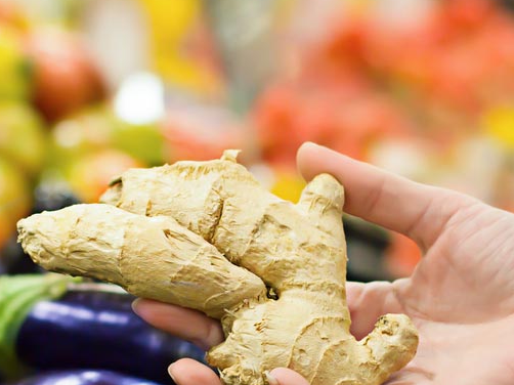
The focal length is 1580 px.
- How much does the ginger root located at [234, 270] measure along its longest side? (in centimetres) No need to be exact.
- 14 cm
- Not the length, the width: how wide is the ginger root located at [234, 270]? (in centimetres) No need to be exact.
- 7 cm
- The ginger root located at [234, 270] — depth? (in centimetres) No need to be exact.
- 54 cm
